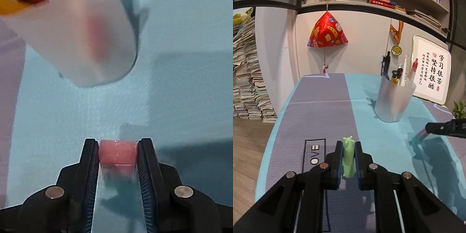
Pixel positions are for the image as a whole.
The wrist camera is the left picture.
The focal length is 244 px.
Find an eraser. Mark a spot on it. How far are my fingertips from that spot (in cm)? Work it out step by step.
Where the fingertips would meet: pixel (119, 149), depth ≈ 12.9 cm
Eraser: pixel (118, 157), depth ≈ 11.9 cm
Ahead = object depth - fingertip depth = 11.9 - 12.9 = -1.0 cm
Right of the fingertips ≈ -0.1 cm
Down from the fingertips ≈ 0.1 cm
Distance = sqrt(ahead^2 + right^2 + down^2) = sqrt((-1.0)^2 + (-0.1)^2 + 0.1^2) = 1.0 cm
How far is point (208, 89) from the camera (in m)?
0.165
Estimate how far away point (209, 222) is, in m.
0.061
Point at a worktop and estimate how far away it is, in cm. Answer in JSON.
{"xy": [218, 89], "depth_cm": 16.2}
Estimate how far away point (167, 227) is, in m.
0.067
